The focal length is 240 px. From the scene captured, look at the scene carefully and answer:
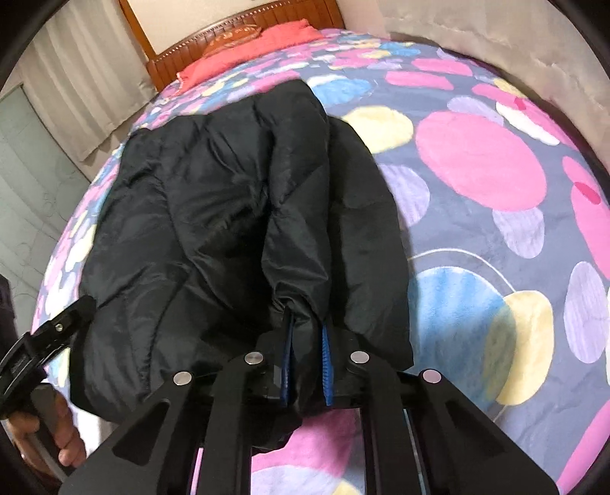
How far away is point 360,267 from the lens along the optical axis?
0.13 meters

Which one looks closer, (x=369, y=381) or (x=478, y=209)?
(x=369, y=381)

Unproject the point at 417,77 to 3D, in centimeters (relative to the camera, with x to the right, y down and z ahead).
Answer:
(20.5, -33.3, 30.9)

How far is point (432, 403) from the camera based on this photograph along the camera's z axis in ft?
0.17

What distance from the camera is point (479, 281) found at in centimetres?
13.4

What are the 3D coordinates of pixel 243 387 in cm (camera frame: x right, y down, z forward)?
(-1.9, 3.9, 6.0)

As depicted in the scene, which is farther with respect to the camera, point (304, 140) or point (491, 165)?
point (491, 165)

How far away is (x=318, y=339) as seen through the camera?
98mm

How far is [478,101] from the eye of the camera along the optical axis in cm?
23.1

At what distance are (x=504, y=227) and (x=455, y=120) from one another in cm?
16.4

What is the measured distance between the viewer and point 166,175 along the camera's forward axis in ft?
0.51

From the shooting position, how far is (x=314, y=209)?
4.80 inches

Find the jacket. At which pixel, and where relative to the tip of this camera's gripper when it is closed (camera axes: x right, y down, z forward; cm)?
(198, 213), offset (-7.1, -6.4, 0.7)

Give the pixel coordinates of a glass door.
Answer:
(30, 178)

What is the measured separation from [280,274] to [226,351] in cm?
4.7

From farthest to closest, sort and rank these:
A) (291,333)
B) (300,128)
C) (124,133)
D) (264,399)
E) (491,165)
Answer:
(124,133)
(491,165)
(300,128)
(291,333)
(264,399)

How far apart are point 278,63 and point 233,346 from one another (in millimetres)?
887

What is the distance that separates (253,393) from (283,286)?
54 mm

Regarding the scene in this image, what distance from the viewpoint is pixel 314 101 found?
0.15 metres
